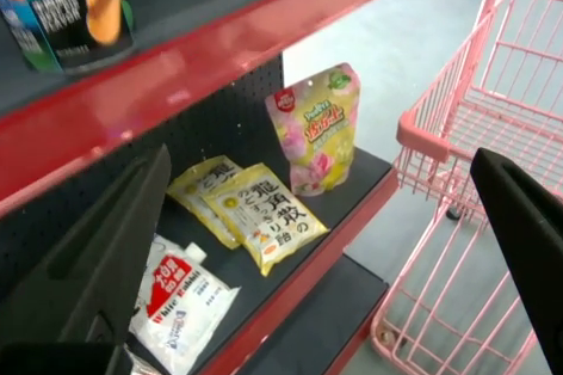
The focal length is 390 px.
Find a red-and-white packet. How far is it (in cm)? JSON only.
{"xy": [184, 300], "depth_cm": 52.9}
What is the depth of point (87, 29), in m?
0.21
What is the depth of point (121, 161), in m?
0.62
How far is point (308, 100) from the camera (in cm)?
61.7
